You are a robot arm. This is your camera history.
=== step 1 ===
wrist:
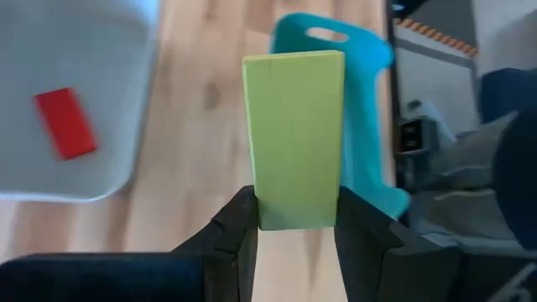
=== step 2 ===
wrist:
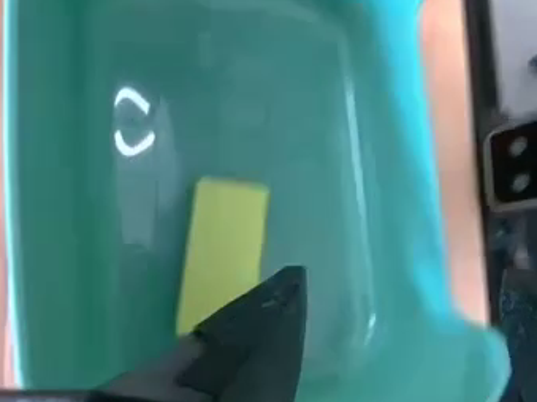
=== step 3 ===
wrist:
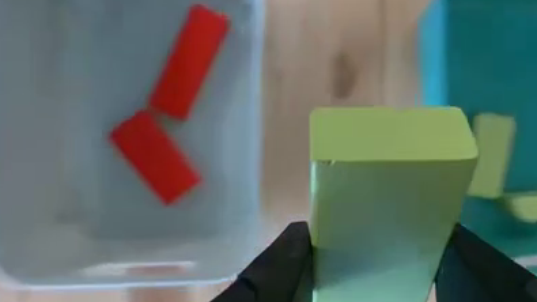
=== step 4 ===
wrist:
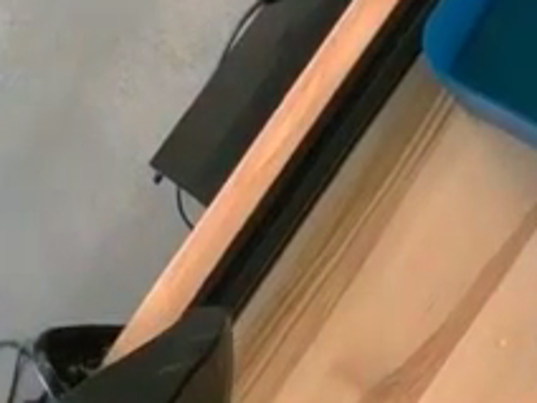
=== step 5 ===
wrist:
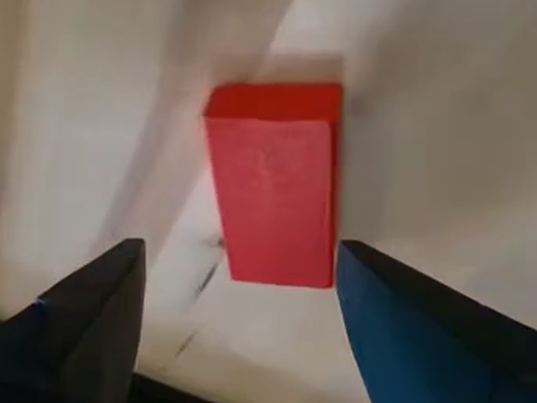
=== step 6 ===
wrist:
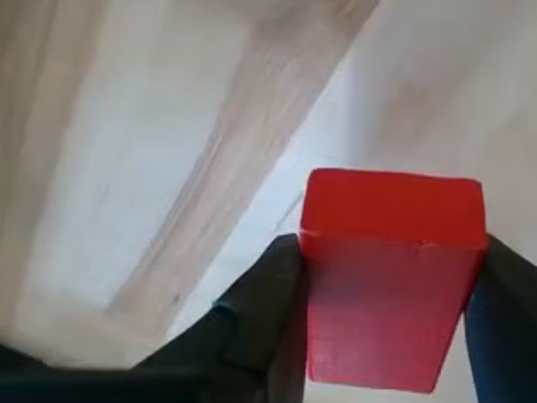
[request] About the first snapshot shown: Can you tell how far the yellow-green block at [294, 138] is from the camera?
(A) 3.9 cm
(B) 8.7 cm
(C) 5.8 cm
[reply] (B)
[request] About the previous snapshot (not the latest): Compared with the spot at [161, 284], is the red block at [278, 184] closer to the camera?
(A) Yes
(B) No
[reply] (A)
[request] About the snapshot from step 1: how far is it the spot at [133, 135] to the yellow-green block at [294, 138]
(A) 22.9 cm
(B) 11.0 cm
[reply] (A)
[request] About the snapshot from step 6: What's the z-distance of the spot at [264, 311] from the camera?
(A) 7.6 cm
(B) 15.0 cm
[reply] (A)
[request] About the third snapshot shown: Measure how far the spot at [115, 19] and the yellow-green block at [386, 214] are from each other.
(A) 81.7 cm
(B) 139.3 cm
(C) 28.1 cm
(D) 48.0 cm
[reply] (C)
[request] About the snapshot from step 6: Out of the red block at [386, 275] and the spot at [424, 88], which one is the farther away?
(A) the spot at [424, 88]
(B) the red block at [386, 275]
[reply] (A)
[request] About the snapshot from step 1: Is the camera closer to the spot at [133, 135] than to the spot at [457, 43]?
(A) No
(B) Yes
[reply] (B)
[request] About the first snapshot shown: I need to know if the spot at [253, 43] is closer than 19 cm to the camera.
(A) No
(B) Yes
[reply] (A)
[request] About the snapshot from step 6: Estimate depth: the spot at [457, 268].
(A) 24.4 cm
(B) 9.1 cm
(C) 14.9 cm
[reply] (B)
